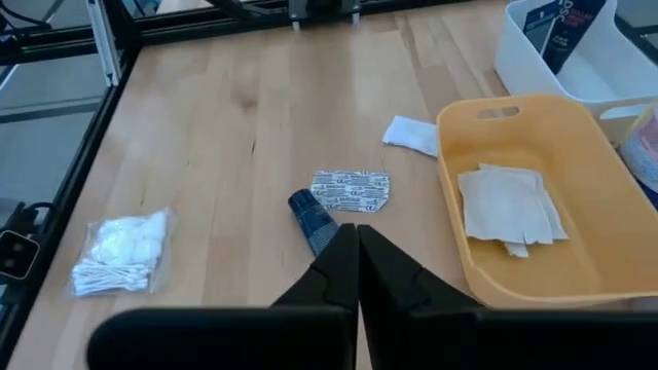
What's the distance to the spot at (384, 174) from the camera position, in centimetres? About 40 cm
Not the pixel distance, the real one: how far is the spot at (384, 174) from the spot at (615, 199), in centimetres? About 22 cm
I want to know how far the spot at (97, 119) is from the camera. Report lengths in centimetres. About 51 cm
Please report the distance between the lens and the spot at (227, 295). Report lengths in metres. About 0.34 m
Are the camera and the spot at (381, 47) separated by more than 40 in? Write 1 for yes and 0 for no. 0
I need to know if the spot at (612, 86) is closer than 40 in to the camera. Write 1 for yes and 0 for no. 1
